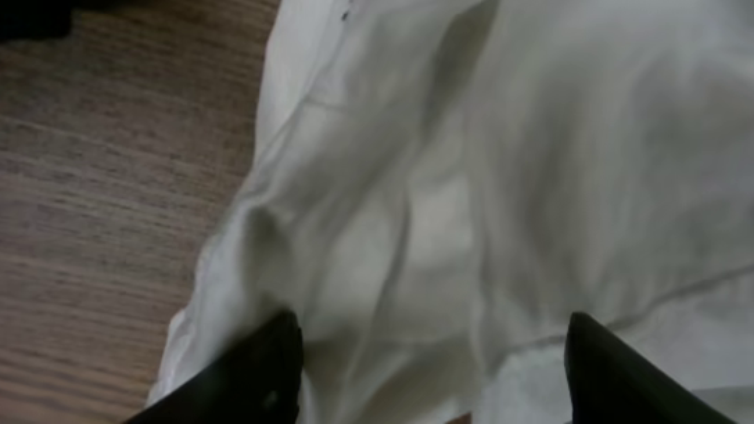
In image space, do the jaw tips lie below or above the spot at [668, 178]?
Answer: below
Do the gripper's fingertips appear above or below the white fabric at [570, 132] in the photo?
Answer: below
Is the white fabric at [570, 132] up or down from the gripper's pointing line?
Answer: up
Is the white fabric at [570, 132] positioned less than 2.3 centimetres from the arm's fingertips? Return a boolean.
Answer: false
